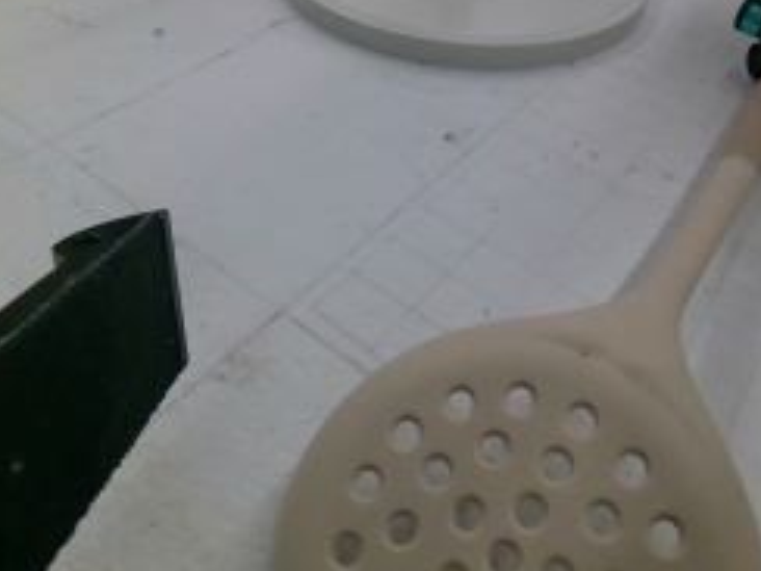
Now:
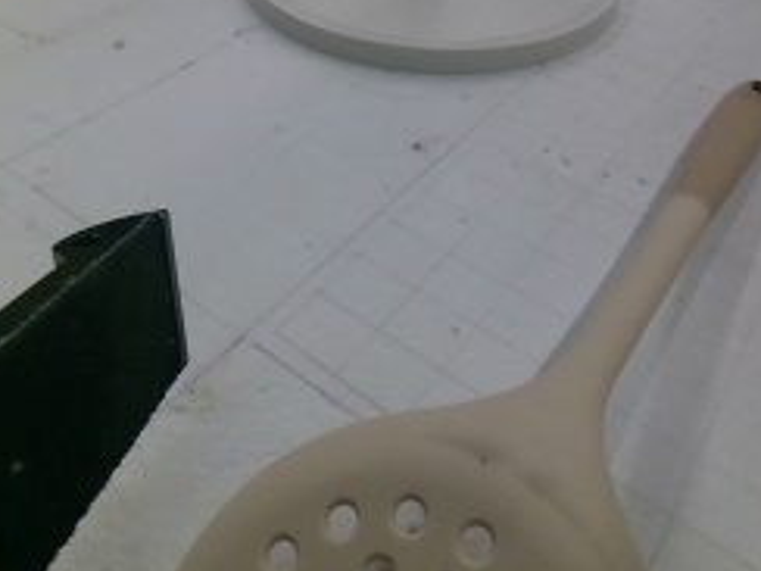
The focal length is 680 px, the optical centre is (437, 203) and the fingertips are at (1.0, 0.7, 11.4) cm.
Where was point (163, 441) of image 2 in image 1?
[204, 407]
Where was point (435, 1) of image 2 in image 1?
out of view
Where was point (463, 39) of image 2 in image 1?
[494, 35]
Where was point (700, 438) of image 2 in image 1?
[727, 422]
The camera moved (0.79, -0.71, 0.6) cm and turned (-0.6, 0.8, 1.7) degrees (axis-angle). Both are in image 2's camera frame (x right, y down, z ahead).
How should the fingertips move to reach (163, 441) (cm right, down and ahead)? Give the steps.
Match in image 1: (204, 407)
Lens distortion: small
Corrected for the turn = (204, 407) rotated by (0.6, -0.8, -1.7) degrees = (200, 407)
Parallax in x = 200 − 163 = 37 px
Pixels from centre = 200 − 437 = -237 px
Depth = (focal length × move right − pixels from centre × move ahead) / parallax = (680 × 0.79 − (-237) × 0.6) / 37 = (537.2 − (-142.2)) / 37 = 679.4 / 37 = 18.4 cm
Right of the camera = (x − centre x) × depth / focal length = (163 − 437) × 18.4 / 680 = -7.4 cm
Down from the camera = (y − centre y) × depth / focal length = (441 − 203) × 18.4 / 680 = 6.4 cm
Offset = (right, down, depth) − fingertips = (-7.4, 6.4, 18.4) − (1.0, 0.7, 11.4) = (-8.4, 5.7, 7.0) cm
Would the fingertips close on that exact spot? no
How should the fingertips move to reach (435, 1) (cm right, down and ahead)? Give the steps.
Match in image 1: out of view, so can't triangulate
Estimated depth ≈ 33.7 cm
Right of the camera = (x − centre x) × depth / focal length = (435 − 437) × 33.7 / 680 = -0.1 cm
Down from the camera = (y − centre y) × depth / focal length = (1 − 203) × 33.7 / 680 = -10.0 cm
Offset = (right, down, depth) − fingertips = (-0.1, -10.0, 33.7) − (1.0, 0.7, 11.4) = (-1.1, -10.7, 22.3) cm
Would the fingertips close on that exact spot? no
